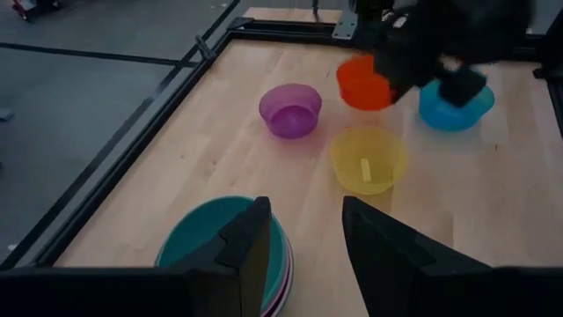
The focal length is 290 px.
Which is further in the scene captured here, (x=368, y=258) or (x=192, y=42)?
(x=192, y=42)

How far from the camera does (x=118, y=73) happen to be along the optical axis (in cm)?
216.7

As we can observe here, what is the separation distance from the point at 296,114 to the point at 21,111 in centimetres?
240.3

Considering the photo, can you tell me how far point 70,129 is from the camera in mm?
1827

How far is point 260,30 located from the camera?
77.7cm

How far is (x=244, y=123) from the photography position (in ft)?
1.90

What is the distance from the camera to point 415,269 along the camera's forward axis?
0.06 metres

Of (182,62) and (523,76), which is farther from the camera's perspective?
(182,62)

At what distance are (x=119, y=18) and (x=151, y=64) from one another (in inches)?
41.92

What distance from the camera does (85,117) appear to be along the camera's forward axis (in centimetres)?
188.0

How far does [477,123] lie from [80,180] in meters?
1.80

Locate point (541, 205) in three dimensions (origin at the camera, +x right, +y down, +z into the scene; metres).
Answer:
(0.368, 0.064, 0.402)

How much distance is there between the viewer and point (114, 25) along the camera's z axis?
8.806ft

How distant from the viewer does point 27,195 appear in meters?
1.52

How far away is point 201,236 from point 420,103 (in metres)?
0.45

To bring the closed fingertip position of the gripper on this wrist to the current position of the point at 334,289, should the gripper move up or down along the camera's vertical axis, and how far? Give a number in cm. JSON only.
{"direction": "down", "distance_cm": 14.7}

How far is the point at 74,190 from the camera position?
4.932 ft

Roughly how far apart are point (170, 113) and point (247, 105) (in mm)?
170

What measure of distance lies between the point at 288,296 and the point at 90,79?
8.088ft

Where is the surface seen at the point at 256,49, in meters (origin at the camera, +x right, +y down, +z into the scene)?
(-0.071, -0.293, 0.747)

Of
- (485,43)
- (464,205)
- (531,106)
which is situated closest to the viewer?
(485,43)

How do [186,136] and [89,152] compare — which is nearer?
[186,136]

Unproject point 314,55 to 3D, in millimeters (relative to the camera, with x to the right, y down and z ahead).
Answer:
(76, -260, 698)

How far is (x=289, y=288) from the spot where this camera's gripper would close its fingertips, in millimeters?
280

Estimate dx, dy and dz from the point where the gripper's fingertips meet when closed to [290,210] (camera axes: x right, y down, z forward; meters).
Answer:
(0.001, 0.057, 0.337)

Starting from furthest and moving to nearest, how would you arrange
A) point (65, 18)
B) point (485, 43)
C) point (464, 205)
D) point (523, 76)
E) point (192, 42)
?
point (65, 18), point (192, 42), point (523, 76), point (464, 205), point (485, 43)

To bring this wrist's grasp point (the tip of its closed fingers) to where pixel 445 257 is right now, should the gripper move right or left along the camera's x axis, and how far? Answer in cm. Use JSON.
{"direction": "right", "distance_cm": 2.5}
